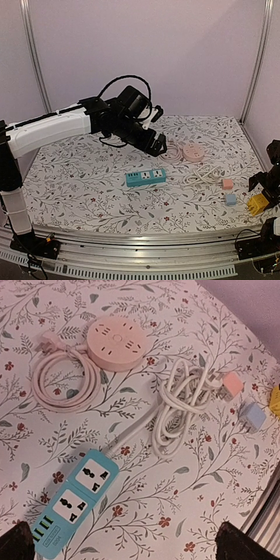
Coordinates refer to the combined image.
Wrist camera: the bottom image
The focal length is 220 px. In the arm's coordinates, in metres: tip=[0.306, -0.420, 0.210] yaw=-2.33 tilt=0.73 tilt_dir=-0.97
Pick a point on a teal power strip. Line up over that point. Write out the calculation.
Teal power strip: at (71, 509)
Spot straight below the gripper: (97, 504)
Offset right in the picture ≈ -0.033 m
Offset up in the picture ≈ -0.005 m
Picture right, in the arm's axes = (cos(yaw), sin(yaw)) = (cos(-2.33), sin(-2.33)) = (-0.688, -0.725)
Picture up, in the arm's axes = (-sin(yaw), cos(yaw)) = (0.725, -0.688)
Move = offset right × picture right + offset up × picture up = -0.033 × (-0.688, -0.725) + (-0.005) × (0.725, -0.688) = (0.019, 0.027) m
Target = tip + move = (0.306, -0.420) + (0.019, 0.027) = (0.325, -0.393) m
Distance to move = √(0.019² + 0.027²) = 0.033 m
Already lined up (within 0.02 m)? 0.033 ≥ 0.02, so no
